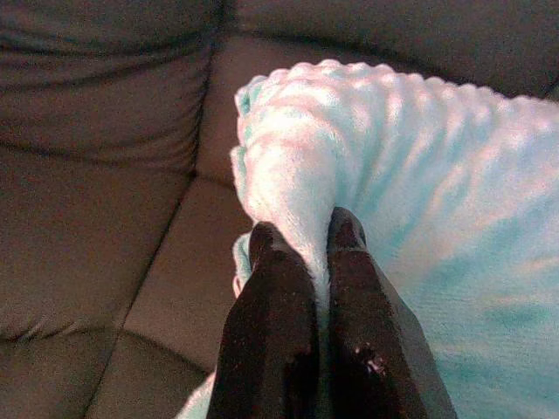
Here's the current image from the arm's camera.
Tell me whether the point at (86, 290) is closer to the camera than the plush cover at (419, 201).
No.
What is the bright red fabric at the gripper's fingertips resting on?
The fabric is pale aqua, not red; it's on a dark, padded surface.
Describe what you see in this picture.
Two dark gripper fingers are pinching a fold of soft, pale aqua fabric with a bumpy, ridged edge. Behind it is a dark brown padded surface with seams and creases, which looks like a couch.
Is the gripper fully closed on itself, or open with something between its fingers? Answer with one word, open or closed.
Open
